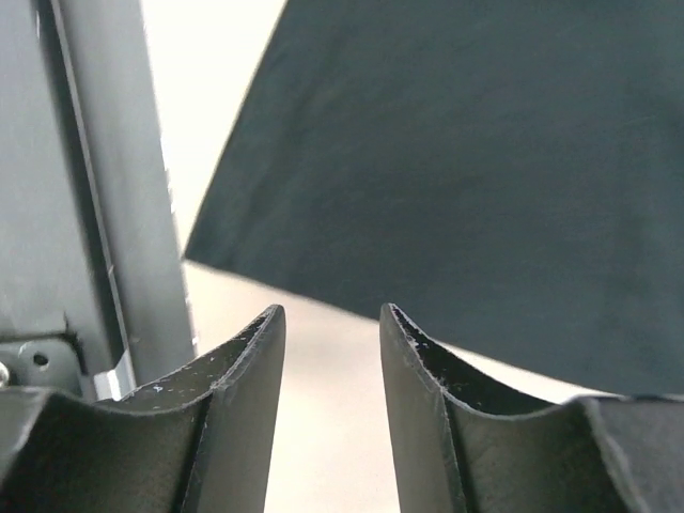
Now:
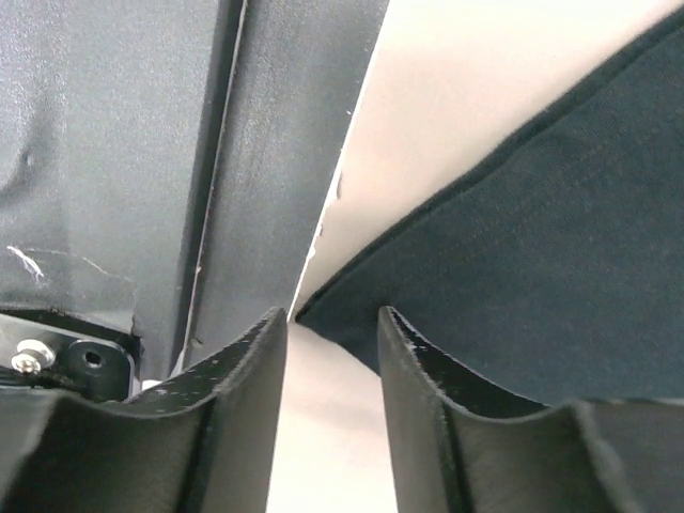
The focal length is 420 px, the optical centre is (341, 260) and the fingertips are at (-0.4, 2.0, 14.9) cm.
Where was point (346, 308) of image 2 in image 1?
[213, 231]
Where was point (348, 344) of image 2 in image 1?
[226, 264]
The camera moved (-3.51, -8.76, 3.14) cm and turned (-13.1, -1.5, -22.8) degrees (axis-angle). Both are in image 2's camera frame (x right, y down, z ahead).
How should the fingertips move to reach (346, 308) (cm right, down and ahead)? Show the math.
Match in image 1: (213, 231)
Lens distortion: small
Corrected for the turn = (213, 231) rotated by (13.1, 1.5, 22.8) degrees = (260, 86)
Parallax in y = 86 - 308 = -222 px
Pixels from centre = 86 - 260 = -174 px
Depth = (focal length * move down - pixels from centre * move ahead) / parallax = (420 * (-8.76) - (-174) * 3.14) / (-222) = (-3679.2 - (-546.36)) / (-222) = -3132.84 / (-222) = 14.1 cm
Right of the camera = (x - centre x) * depth / focal length = (346 - 341) * 14.1 / 420 = 0.2 cm
Down from the camera = (y - centre y) * depth / focal length = (308 - 260) * 14.1 / 420 = 1.6 cm
From the fingertips = (right, down, depth) - fingertips = (0.2, 1.6, 14.1) - (-0.4, 2.0, 14.9) = (0.6, -0.4, -0.8) cm
Between the fingers? yes
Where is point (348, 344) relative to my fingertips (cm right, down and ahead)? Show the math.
Match in image 1: (226, 264)
Lens distortion: small
Corrected for the turn = (226, 264) rotated by (13.1, 1.5, 22.8) degrees = (260, 125)
Parallax in y = 125 - 344 = -219 px
Pixels from centre = 125 - 260 = -135 px
Depth = (focal length * move down - pixels from centre * move ahead) / parallax = (420 * (-8.76) - (-135) * 3.14) / (-219) = (-3679.2 - (-423.9)) / (-219) = -3255.3 / (-219) = 14.9 cm
Right of the camera = (x - centre x) * depth / focal length = (348 - 341) * 14.9 / 420 = 0.2 cm
Down from the camera = (y - centre y) * depth / focal length = (344 - 260) * 14.9 / 420 = 3.0 cm
From the fingertips = (right, down, depth) - fingertips = (0.2, 3.0, 14.9) - (-0.4, 2.0, 14.9) = (0.6, 1.0, 0.0) cm
Between the fingers? yes
